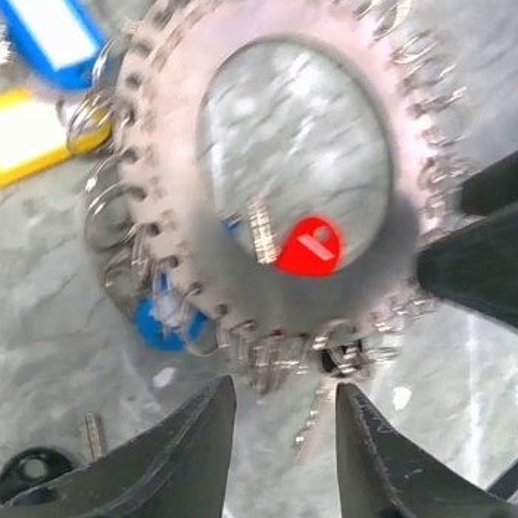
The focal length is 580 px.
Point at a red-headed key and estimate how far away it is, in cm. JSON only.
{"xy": [312, 250], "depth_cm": 21.7}
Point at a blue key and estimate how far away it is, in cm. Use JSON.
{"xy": [50, 27], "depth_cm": 16.3}
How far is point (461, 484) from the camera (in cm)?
8.3
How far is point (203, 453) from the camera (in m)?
0.111
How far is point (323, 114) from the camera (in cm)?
22.1
